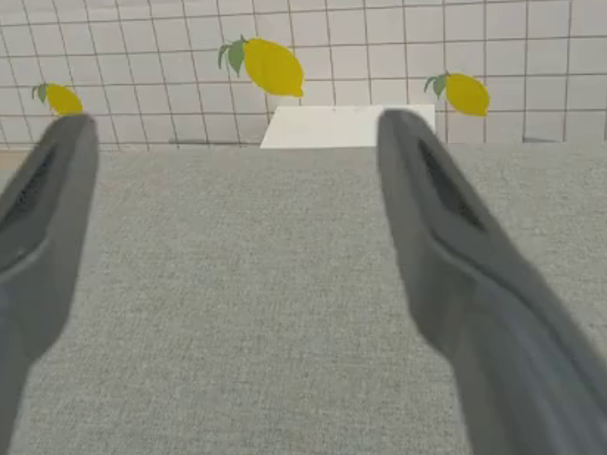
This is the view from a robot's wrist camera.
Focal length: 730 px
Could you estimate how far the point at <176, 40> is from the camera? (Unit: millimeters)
The depth is 1012 mm.
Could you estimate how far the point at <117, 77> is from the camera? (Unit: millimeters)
The depth is 1064 mm.
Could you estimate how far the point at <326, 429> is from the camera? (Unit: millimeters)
The depth is 306 mm.
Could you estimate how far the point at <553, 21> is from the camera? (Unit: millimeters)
The depth is 924 mm.
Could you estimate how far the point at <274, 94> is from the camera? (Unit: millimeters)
The depth is 1043 mm.
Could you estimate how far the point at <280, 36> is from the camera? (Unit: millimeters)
The depth is 985 mm.
